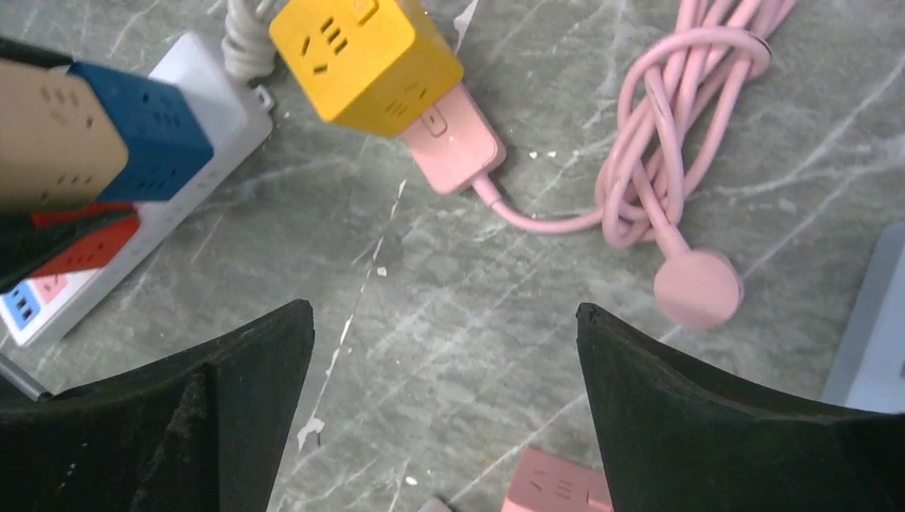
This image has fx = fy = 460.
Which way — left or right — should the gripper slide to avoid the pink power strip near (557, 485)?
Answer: left
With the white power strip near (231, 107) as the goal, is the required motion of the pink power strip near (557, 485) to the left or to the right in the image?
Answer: left
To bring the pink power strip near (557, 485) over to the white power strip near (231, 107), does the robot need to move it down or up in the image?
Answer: up
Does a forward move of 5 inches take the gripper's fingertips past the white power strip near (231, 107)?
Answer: nope
